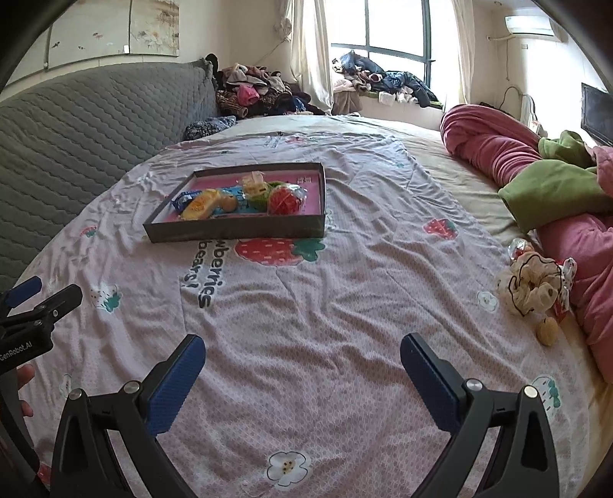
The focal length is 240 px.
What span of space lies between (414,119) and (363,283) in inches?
116.25

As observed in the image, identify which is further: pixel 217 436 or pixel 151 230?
pixel 151 230

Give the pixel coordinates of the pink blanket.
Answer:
(494, 153)

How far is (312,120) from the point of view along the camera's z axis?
122.6 centimetres

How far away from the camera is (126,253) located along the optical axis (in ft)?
1.034

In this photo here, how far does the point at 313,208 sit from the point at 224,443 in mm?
344

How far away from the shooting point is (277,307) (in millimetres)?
230

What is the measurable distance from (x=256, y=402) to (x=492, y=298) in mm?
279

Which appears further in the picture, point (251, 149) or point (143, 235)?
point (251, 149)

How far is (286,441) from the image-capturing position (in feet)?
0.434

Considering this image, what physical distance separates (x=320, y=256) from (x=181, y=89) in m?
1.467

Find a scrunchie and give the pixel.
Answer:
(531, 285)

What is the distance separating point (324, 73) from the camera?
183.8 cm

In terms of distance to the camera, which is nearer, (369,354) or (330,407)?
(330,407)

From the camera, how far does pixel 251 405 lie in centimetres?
15.3

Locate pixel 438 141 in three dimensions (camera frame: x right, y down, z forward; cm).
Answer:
(66.8, -62.8, 91.0)

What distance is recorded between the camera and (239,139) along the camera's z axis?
788 mm

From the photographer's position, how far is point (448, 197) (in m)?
0.422

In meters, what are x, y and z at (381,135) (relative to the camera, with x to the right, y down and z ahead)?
(0.313, -0.540, 0.810)
